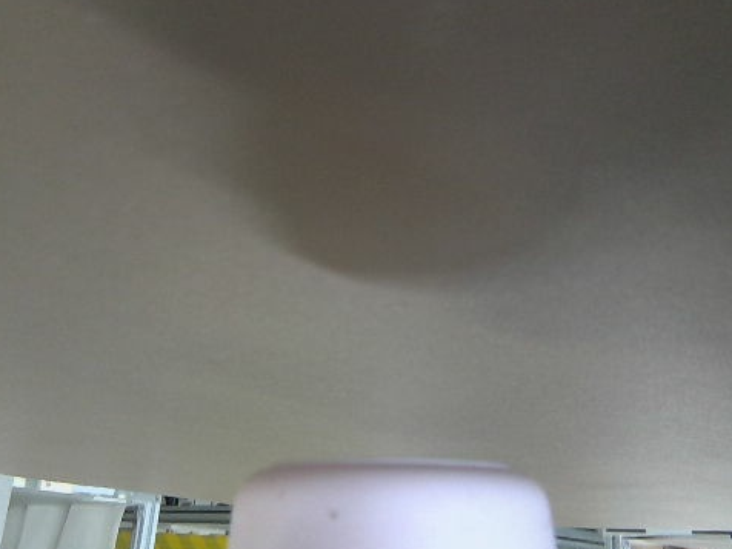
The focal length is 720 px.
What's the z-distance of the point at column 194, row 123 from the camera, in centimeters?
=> 9.2 cm or so.
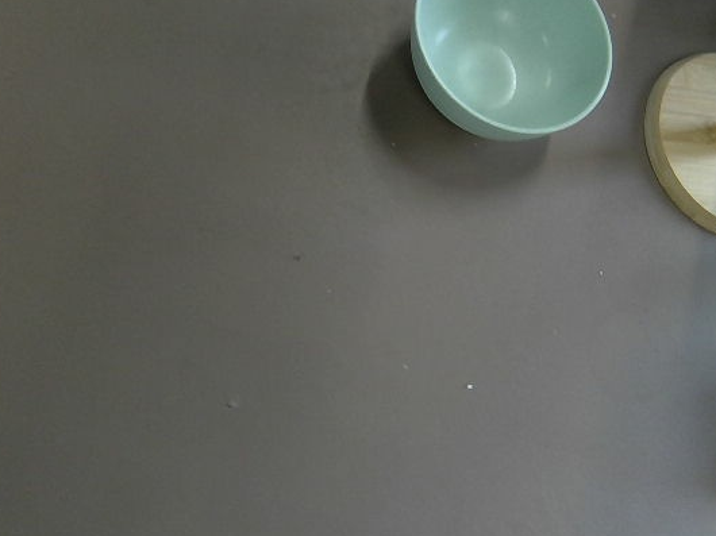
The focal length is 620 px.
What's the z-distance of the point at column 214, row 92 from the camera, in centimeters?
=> 39.2 cm or so.
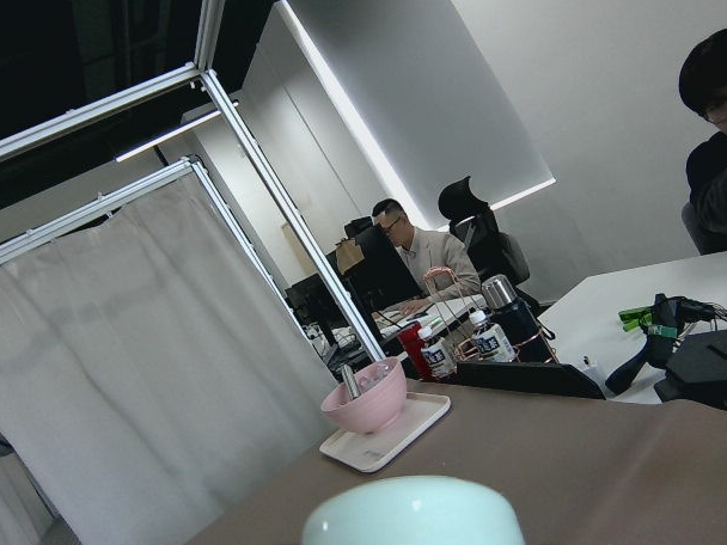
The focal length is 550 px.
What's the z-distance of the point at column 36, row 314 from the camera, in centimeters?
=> 170.8 cm or so.
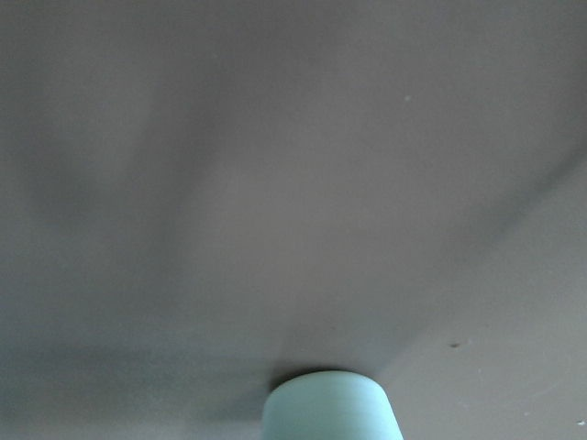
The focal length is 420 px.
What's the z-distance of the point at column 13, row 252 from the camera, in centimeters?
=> 13.1 cm or so.
